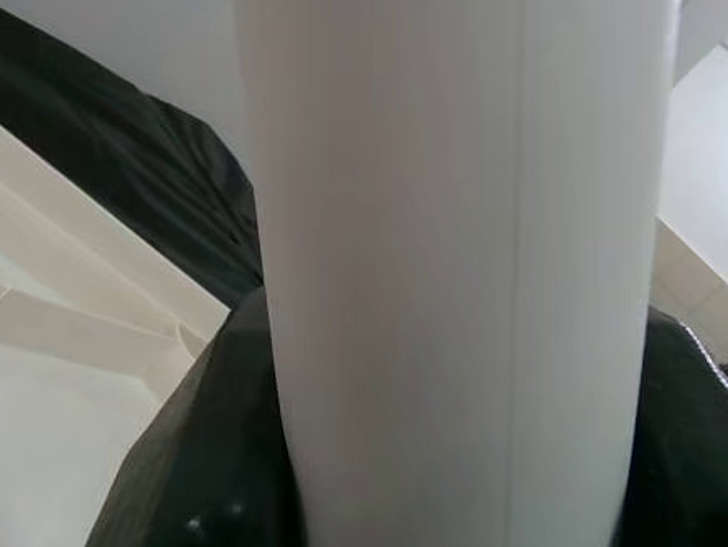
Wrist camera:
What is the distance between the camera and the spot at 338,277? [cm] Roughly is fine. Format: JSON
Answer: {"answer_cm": 5}
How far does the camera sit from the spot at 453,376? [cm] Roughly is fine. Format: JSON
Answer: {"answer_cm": 5}
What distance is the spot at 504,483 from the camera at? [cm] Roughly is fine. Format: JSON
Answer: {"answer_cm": 6}
